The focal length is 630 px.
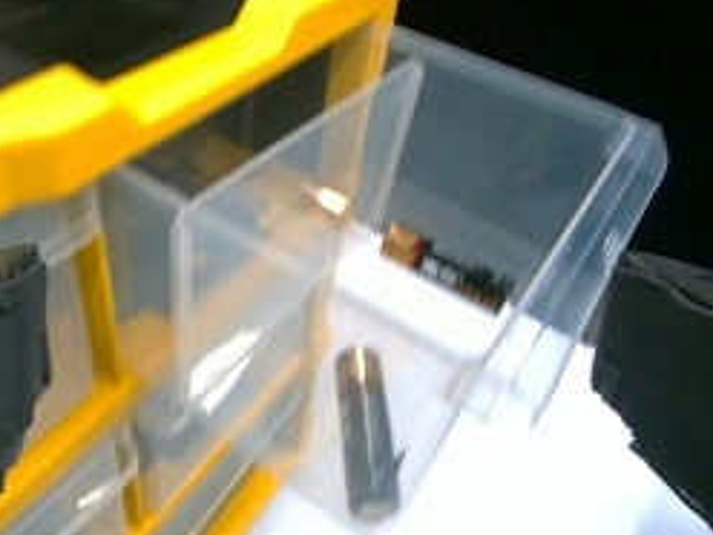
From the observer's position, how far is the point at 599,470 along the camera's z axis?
0.455 m

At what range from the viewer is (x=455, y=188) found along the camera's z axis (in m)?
0.233

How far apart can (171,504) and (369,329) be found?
18.6 centimetres

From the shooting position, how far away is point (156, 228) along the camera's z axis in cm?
13.6

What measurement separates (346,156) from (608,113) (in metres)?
0.077

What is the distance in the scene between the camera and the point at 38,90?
0.380 ft

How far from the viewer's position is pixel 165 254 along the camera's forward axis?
5.55 inches

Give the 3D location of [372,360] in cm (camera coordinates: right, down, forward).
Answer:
(0.3, 1.9, 12.7)

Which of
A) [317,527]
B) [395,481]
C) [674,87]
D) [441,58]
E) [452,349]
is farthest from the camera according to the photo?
[674,87]

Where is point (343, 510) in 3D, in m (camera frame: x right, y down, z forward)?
(-0.004, 0.064, 0.168)

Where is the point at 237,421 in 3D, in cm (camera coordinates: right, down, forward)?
(-3.3, 4.3, 17.1)

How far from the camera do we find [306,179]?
7.00 inches

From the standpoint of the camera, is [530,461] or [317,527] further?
[530,461]

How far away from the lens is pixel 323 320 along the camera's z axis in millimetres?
128

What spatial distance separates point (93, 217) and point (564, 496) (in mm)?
396

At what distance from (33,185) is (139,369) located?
0.084 meters

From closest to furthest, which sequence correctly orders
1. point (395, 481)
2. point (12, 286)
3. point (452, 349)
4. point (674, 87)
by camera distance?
point (12, 286) < point (452, 349) < point (395, 481) < point (674, 87)

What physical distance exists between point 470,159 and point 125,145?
13.1 centimetres

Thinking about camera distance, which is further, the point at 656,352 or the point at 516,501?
the point at 516,501

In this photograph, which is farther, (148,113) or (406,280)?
(406,280)

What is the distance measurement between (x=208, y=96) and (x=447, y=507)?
13.47 inches

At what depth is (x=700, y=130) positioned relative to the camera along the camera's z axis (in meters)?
0.939

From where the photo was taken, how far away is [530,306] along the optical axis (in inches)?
4.83
